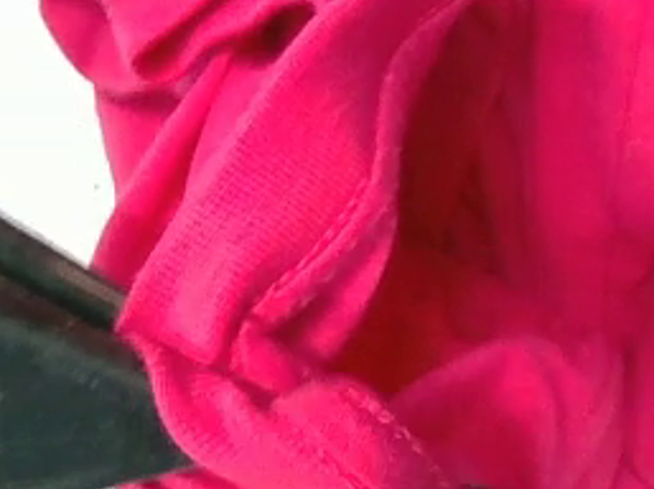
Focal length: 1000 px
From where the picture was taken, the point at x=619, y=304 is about 9 inches away.
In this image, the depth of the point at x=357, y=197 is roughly 5 inches.
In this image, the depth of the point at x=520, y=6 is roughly 9 inches.
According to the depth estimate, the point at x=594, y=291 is 9 inches from the camera.
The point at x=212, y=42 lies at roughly 7 inches from the camera.
